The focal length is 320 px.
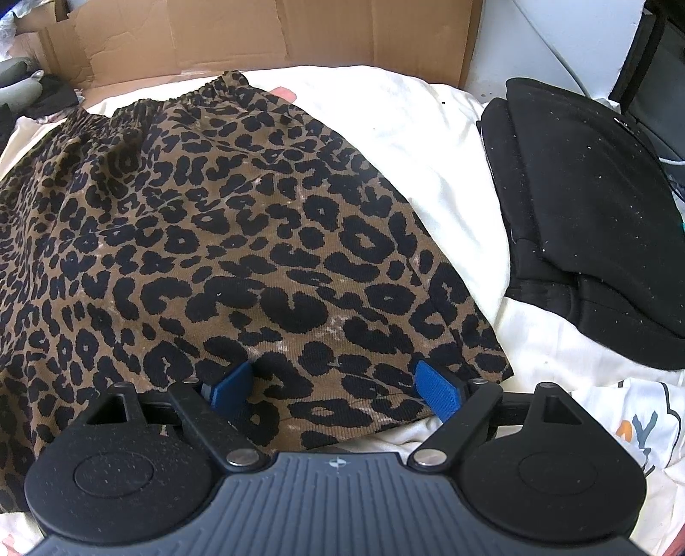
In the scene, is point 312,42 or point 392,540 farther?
point 312,42

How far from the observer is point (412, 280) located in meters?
0.175

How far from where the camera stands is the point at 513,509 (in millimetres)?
37

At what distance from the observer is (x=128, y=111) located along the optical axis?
252 millimetres

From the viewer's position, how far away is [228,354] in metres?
0.148

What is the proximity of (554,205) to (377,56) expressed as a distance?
280 mm

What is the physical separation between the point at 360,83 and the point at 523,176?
0.193 meters

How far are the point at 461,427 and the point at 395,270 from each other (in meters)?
0.120

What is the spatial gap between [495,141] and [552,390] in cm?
22.4

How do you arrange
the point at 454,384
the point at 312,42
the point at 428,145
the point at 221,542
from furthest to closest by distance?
the point at 312,42, the point at 428,145, the point at 454,384, the point at 221,542

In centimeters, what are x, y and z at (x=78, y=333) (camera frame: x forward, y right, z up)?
(14.9, -16.4, -2.7)

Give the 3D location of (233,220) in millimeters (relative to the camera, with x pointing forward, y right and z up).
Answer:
(190, -67, 44)

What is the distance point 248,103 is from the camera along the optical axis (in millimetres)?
273

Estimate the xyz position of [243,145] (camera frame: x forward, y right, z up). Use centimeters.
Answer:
(24.1, -8.1, 12.3)

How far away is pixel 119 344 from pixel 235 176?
139 millimetres

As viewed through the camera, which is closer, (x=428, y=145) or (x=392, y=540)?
(x=392, y=540)

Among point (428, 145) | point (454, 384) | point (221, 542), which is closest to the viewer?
point (221, 542)

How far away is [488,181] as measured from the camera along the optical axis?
212mm

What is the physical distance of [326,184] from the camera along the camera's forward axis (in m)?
0.205

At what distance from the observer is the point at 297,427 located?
0.134 meters

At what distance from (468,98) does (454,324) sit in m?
0.269

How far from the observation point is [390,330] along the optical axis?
162 mm

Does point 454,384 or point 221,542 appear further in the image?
point 454,384
